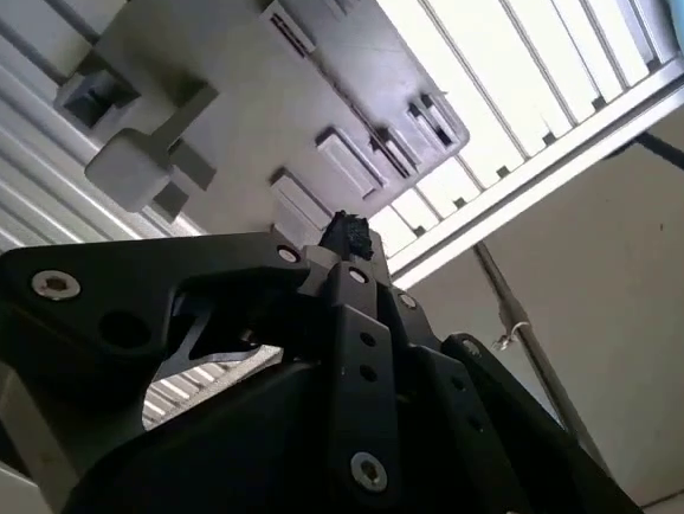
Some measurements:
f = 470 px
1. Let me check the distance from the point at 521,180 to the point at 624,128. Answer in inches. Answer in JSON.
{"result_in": 3}
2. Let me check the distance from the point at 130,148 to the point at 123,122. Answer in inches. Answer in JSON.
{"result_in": 6}
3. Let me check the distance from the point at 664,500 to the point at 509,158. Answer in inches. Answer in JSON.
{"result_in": 95}
